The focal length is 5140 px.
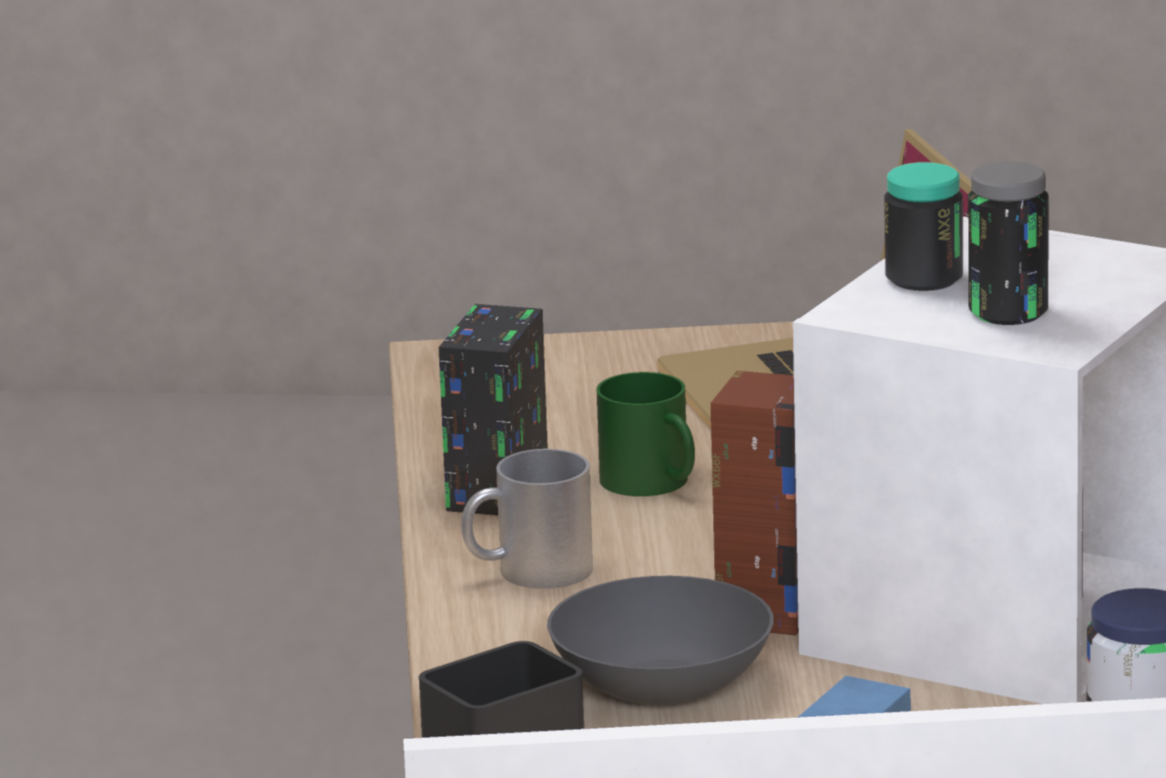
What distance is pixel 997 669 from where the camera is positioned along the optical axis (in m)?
4.27

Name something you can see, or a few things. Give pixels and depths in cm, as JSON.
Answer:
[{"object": "mug", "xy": [538, 518], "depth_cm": 448.3}, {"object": "box", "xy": [757, 491], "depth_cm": 435.9}]

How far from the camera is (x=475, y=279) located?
7.06 meters

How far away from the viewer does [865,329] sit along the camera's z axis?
4.23 meters

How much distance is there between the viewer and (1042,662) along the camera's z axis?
424.3 centimetres

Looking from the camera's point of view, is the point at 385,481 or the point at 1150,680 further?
the point at 385,481

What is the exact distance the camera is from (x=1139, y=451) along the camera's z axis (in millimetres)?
4457

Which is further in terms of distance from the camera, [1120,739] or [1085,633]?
[1085,633]

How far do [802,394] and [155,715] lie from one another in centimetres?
208.5

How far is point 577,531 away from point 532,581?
59mm

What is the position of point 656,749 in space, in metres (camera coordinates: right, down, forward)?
(0.055, 0.271, 3.863)

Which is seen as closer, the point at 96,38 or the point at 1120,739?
the point at 1120,739

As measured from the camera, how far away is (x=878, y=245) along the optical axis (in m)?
6.97

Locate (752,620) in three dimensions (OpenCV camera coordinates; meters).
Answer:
(0.143, 0.195, 4.331)

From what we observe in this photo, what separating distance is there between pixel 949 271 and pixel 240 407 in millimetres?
2921

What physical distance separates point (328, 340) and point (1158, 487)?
110.15 inches

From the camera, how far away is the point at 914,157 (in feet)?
16.25

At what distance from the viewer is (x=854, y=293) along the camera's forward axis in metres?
4.31
